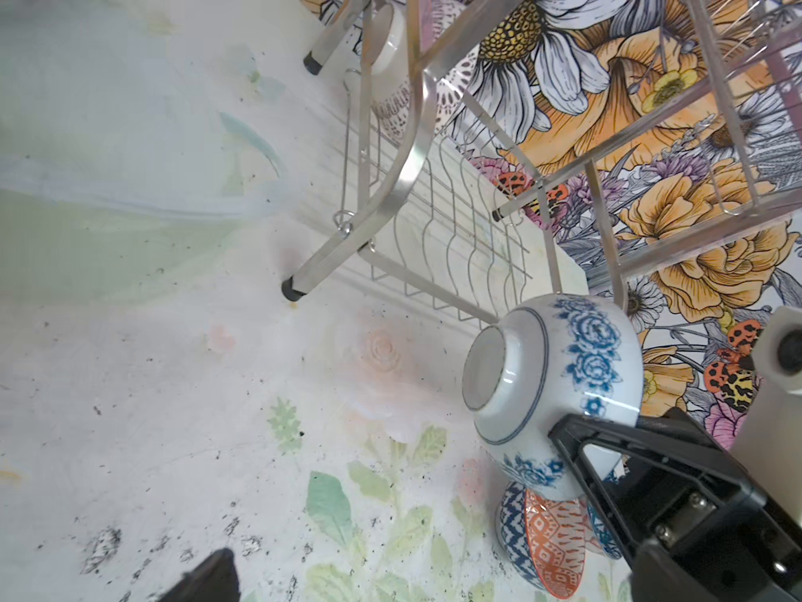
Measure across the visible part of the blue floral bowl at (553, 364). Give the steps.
Real span: about 10.1 cm
Edges: (495, 460), (612, 304)
Span in pixels = sqrt((612 - 495)^2 + (460 - 304)^2) = 195 px
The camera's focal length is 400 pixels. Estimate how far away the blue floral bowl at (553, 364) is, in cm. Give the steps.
Distance = focal length * real span / span in pixels = 400 * 10.1 / 195 = 20.7 cm
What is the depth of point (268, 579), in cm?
23.6
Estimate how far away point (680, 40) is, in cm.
47.5
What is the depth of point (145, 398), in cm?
21.5
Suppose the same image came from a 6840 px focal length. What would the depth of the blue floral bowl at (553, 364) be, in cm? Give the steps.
Distance = focal length * real span / span in pixels = 6840 * 10.1 / 195 = 354.3 cm
